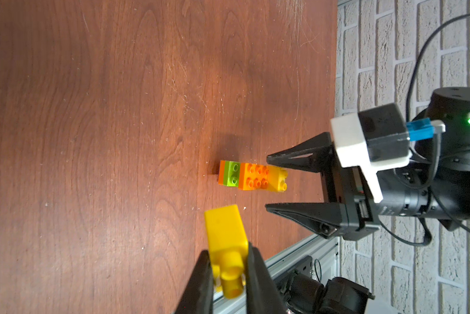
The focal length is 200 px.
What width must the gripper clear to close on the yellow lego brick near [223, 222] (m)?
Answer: About 0.014 m, judging by the image.
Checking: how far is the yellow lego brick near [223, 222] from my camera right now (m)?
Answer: Estimated at 0.081 m.
